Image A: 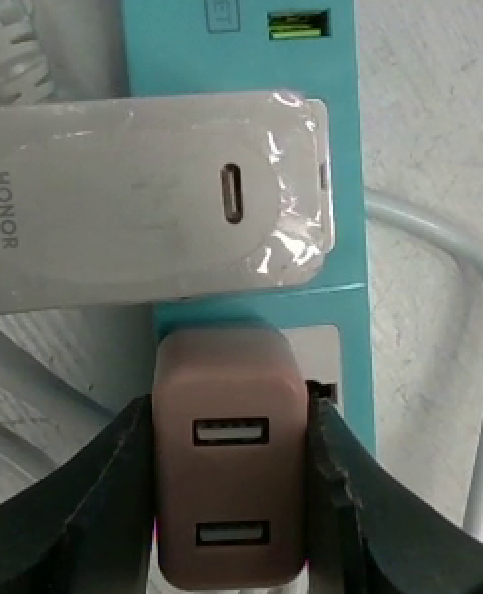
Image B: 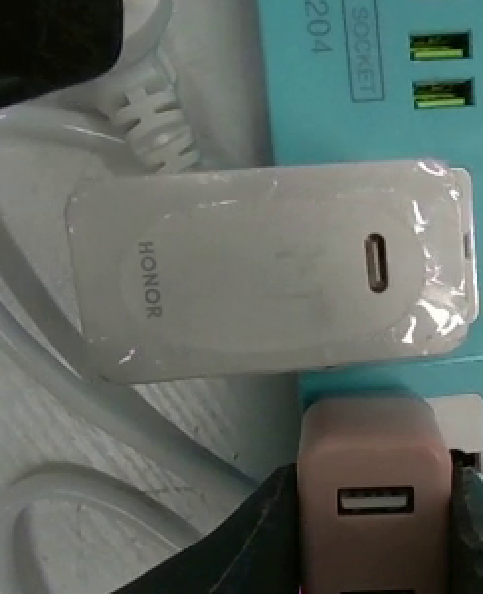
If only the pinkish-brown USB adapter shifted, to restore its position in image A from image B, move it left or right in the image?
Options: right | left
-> left
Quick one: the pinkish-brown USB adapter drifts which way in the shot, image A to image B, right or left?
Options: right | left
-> right
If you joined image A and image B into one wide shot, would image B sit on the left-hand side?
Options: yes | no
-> yes
